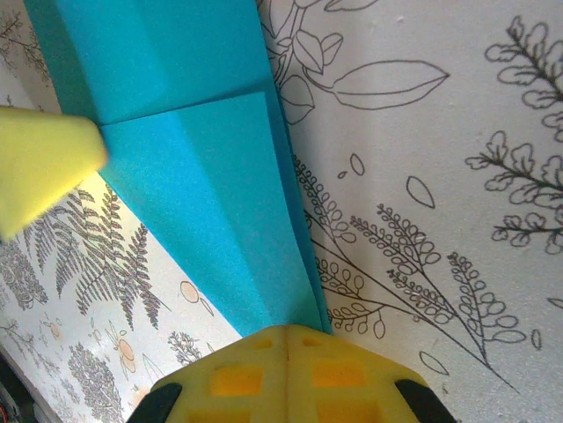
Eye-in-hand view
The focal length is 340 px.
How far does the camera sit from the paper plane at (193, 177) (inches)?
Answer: approximately 3.7 inches
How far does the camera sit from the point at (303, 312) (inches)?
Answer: approximately 3.4 inches
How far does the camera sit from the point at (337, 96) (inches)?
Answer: approximately 2.6 inches
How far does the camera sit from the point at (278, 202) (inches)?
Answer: approximately 3.2 inches
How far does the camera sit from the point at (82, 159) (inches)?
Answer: approximately 4.2 inches
